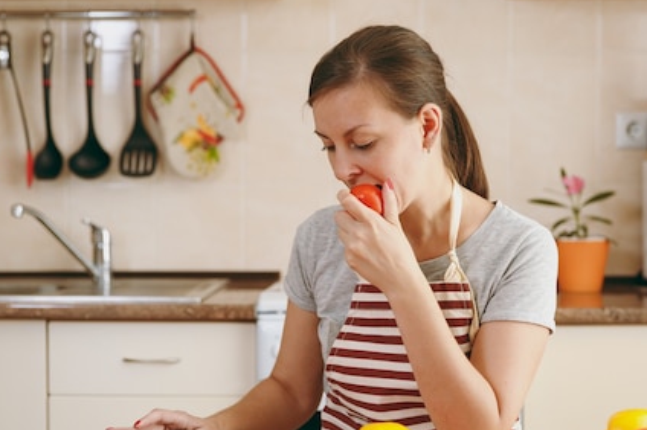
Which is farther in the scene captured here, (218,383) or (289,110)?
(289,110)

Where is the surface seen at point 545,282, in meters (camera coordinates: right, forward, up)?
(0.30, 1.67, -0.09)

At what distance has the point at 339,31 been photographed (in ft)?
10.7

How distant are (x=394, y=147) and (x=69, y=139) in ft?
6.15

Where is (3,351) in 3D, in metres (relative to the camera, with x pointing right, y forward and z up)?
(-0.71, 2.73, -0.30)

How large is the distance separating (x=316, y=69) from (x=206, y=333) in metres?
1.15

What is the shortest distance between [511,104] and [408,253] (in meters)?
1.84

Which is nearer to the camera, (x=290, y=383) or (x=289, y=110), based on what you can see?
(x=290, y=383)

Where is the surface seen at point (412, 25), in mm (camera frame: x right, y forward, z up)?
(236, 3245, 502)

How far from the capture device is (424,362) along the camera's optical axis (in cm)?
148

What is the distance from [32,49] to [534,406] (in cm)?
164

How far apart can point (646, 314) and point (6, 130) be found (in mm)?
1750

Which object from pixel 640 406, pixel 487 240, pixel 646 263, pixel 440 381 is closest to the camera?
pixel 440 381

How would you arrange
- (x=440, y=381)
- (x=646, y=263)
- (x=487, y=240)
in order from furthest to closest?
(x=646, y=263) → (x=487, y=240) → (x=440, y=381)

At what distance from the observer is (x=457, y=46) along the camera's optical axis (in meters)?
3.24

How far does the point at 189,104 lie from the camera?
325 centimetres

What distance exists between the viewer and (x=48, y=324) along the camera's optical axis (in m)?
2.72

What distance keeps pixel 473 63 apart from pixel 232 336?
3.45 ft

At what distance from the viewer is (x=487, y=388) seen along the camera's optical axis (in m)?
1.50

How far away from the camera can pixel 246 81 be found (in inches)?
129

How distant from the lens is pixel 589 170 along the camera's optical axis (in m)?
3.25

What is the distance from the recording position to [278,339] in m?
2.65

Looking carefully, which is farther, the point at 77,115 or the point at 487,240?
the point at 77,115
